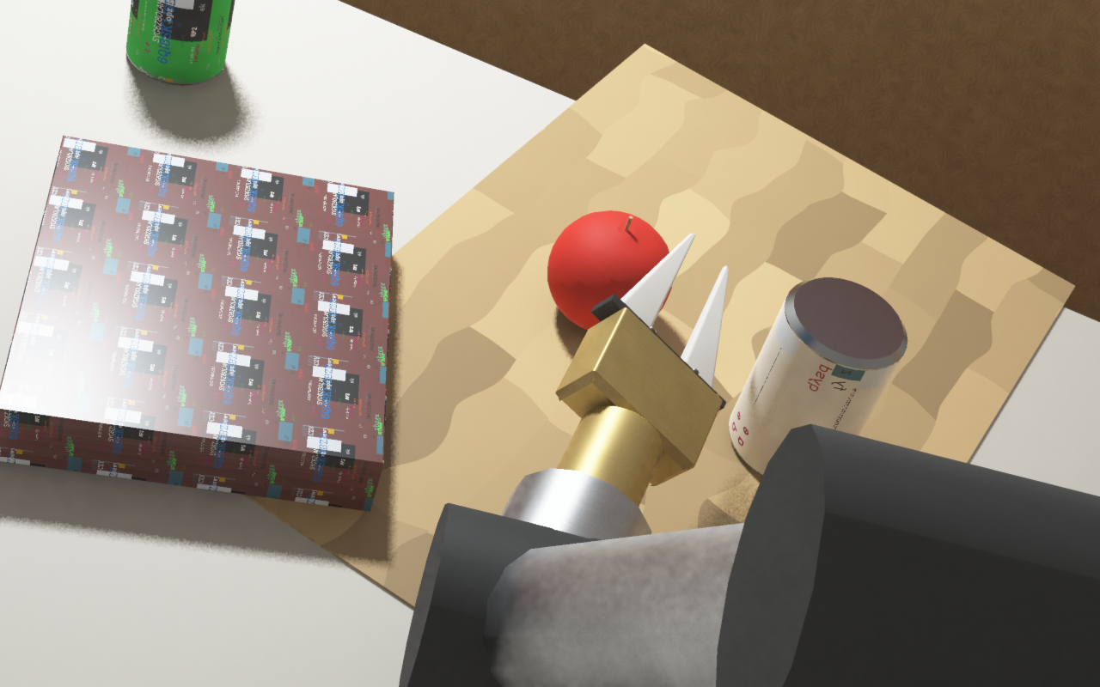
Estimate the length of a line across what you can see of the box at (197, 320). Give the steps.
Actual span ≈ 20.0 cm
Opposite edges: (22, 297), (388, 346)
Apparent span = √((388 - 22)² + (346 - 297)²) = 369 px
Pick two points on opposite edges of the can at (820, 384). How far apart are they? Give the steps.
Actual span ≈ 7.2 cm
Opposite edges: (759, 354), (872, 410)
Apparent span = √((872 - 759)² + (410 - 354)²) = 126 px
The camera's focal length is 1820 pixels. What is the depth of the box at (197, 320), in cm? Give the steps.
Distance from the camera = focal length × actual span / apparent span = 1820 × 20.0 / 369 = 98.6 cm
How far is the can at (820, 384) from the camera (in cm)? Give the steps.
Distance from the camera = focal length × actual span / apparent span = 1820 × 7.2 / 126 = 104.0 cm
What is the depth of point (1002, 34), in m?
1.508
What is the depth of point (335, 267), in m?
1.062
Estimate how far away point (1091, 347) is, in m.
1.261
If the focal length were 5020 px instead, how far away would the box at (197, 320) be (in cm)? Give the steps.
Distance from the camera = focal length × actual span / apparent span = 5020 × 20.0 / 369 = 272.1 cm
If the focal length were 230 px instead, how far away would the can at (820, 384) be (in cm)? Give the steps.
Distance from the camera = focal length × actual span / apparent span = 230 × 7.2 / 126 = 13.1 cm
